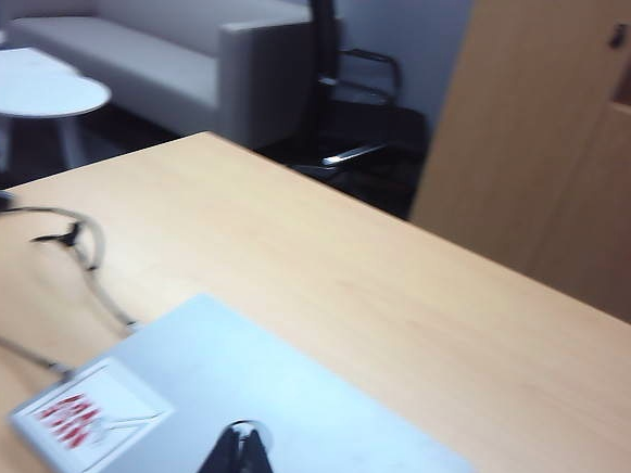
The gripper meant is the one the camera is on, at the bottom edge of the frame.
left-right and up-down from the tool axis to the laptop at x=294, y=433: Right: 0.009 metres and down: 0.269 metres.
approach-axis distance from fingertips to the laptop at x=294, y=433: 0.222 metres.
